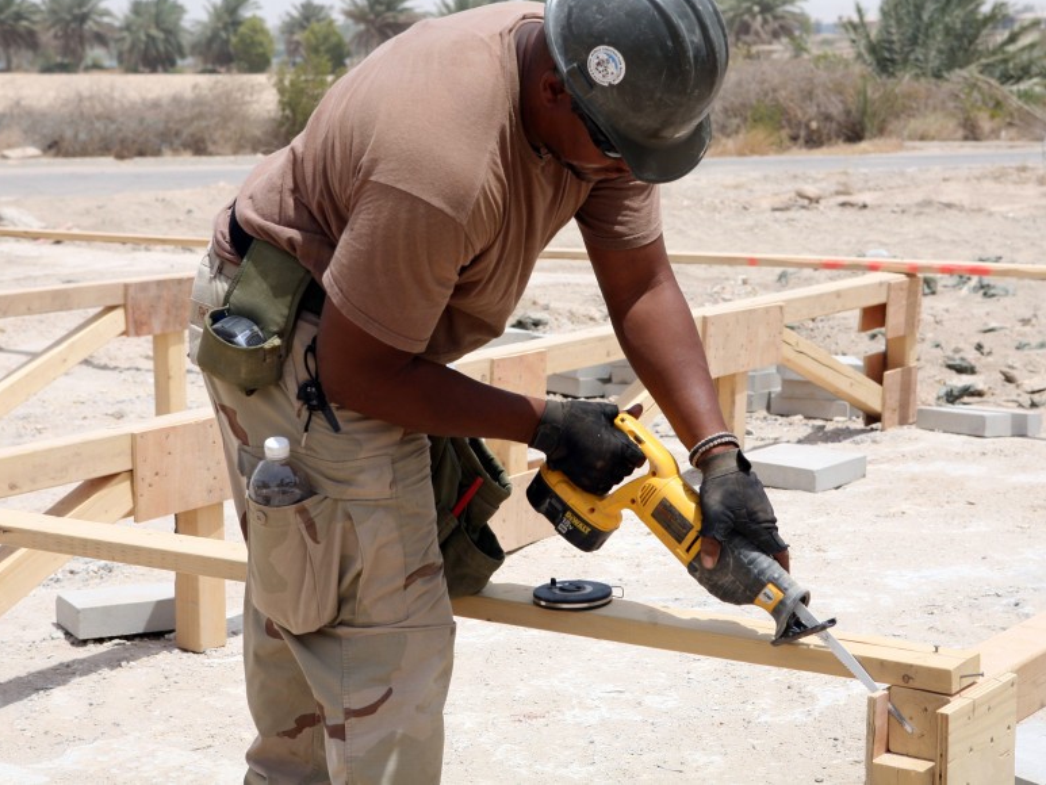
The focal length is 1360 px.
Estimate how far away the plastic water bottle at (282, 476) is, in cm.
221.5
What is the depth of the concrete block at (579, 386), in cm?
800.8
